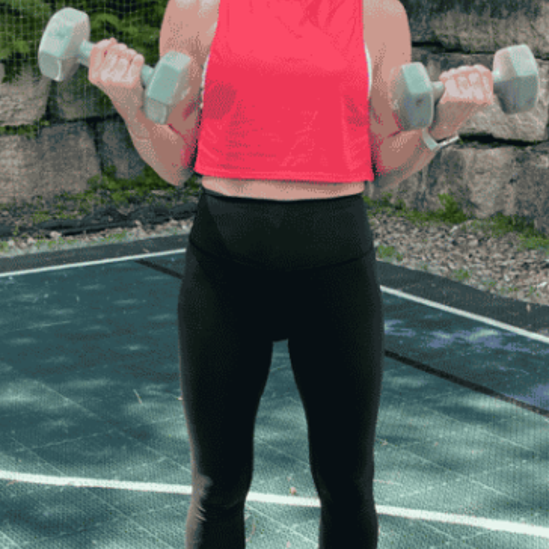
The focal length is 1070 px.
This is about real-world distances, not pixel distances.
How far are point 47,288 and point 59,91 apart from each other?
9.88ft

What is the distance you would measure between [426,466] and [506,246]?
152 inches

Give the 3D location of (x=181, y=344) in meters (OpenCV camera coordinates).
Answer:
(-0.20, 0.15, 2.36)

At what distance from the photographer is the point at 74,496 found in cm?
379

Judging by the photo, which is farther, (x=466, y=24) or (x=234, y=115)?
(x=466, y=24)

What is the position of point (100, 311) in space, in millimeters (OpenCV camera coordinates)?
(-1002, 212, 6173)

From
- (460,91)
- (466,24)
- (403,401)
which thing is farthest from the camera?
(466,24)

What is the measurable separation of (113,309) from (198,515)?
3.84m

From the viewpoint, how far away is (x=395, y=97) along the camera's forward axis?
2180 mm

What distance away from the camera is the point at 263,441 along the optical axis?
14.1ft

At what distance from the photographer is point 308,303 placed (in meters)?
2.27

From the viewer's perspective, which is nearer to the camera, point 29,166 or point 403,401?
point 403,401

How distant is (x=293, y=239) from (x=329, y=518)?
67cm

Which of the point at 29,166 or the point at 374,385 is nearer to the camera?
the point at 374,385

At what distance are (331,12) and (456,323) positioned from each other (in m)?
3.90

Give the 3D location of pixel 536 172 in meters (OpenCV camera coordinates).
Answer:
(1.89, -0.74, 7.71)

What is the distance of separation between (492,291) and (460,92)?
469 centimetres

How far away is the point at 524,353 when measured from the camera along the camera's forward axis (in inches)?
215

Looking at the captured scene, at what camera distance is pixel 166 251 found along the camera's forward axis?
7.71 metres

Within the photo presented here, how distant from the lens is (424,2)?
333 inches

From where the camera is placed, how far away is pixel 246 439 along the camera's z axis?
2.39 metres

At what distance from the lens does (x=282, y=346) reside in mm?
5607

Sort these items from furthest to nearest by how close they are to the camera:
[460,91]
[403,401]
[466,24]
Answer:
[466,24], [403,401], [460,91]
